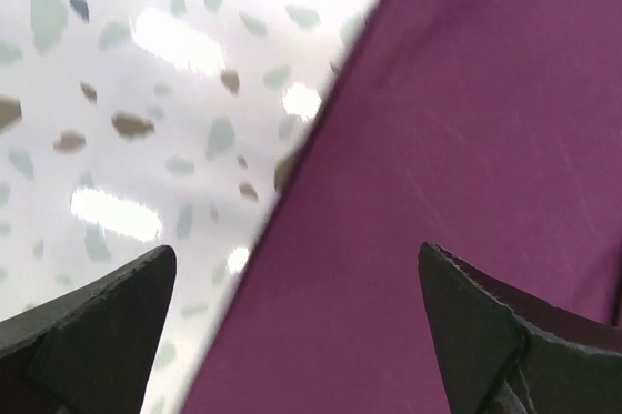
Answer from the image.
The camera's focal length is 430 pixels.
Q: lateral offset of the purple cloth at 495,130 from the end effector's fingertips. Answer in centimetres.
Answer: It's 10.5 cm right.
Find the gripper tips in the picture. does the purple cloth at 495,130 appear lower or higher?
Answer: In the picture, the purple cloth at 495,130 appears higher than the gripper tips.
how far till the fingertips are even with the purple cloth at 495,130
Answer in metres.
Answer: Roughly 0.098 m ahead of the tips.
